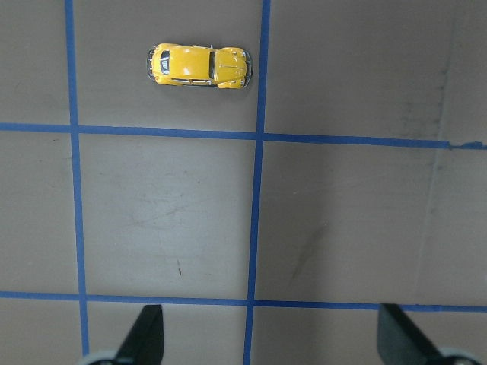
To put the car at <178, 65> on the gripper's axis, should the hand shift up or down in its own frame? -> The gripper should go up.
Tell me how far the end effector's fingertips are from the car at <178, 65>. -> The car at <178, 65> is 0.326 meters away.
